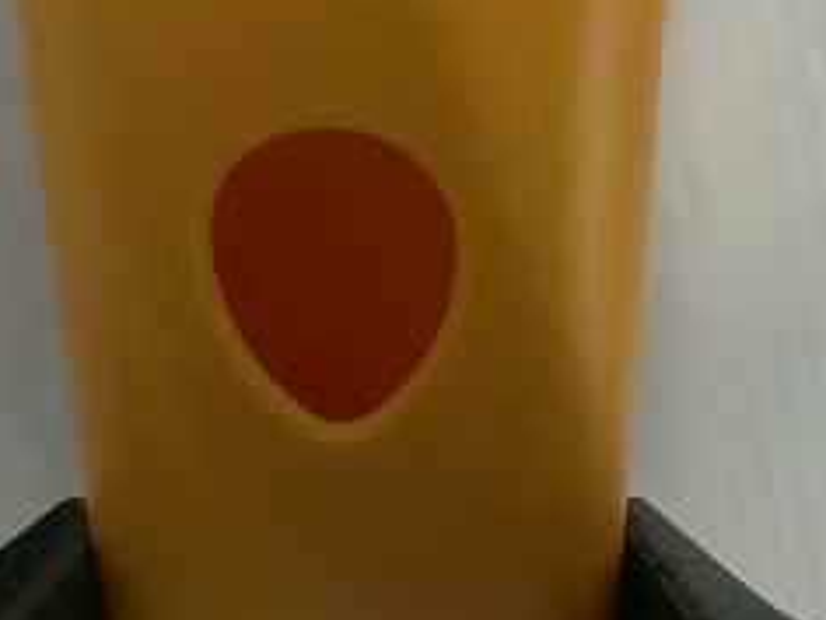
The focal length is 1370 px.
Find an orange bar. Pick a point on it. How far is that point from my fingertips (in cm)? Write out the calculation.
Where the fingertips would meet: at (351, 536), depth ≈ 14.9 cm
Orange bar: at (344, 103), depth ≈ 10.7 cm
Ahead = object depth − fingertip depth = 10.7 − 14.9 = -4.2 cm
Right of the fingertips ≈ -0.1 cm
Down from the fingertips ≈ -3.9 cm
Distance = √(ahead² + right² + down²) = √((-4.2)² + (-0.1)² + (-3.9)²) = 5.7 cm
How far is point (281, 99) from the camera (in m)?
0.107
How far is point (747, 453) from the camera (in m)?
0.156
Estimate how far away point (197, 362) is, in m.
0.116
